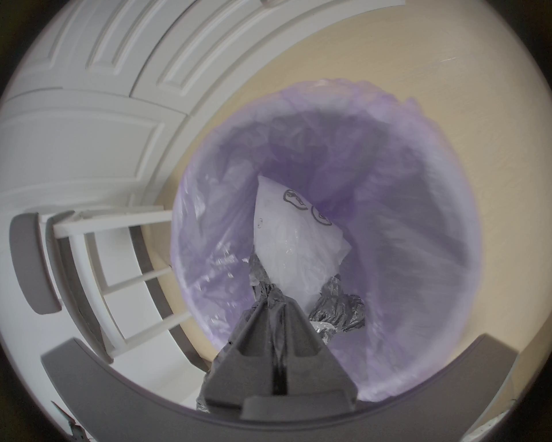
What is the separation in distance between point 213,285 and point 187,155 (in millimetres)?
534

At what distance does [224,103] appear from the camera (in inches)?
14.85

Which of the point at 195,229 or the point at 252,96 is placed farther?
the point at 252,96

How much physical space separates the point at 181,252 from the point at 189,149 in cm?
51.4

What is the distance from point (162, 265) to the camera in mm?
758

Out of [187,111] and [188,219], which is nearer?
[188,219]

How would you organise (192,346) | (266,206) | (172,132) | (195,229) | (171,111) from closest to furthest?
(266,206)
(195,229)
(171,111)
(172,132)
(192,346)

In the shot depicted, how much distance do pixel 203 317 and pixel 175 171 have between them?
621 mm

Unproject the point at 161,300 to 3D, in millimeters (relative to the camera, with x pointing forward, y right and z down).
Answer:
(804, -800, 550)

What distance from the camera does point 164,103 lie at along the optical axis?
0.266 metres

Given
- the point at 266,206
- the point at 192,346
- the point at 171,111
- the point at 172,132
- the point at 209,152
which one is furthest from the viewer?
the point at 192,346

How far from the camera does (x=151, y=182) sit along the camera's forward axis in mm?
528

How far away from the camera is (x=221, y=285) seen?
0.164m

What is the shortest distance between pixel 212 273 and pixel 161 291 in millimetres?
1092

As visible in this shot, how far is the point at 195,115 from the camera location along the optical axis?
14.40 inches

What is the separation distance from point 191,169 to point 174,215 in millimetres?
49

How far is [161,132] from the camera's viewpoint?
1.131 feet

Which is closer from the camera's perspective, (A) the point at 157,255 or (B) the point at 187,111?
(B) the point at 187,111

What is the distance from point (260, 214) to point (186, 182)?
6.6 cm

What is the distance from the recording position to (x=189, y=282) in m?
0.142

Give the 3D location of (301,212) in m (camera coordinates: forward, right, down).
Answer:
(0.117, 0.020, -0.008)

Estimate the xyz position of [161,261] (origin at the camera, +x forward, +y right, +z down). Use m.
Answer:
(0.756, -0.703, 0.241)

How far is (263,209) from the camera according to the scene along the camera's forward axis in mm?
116
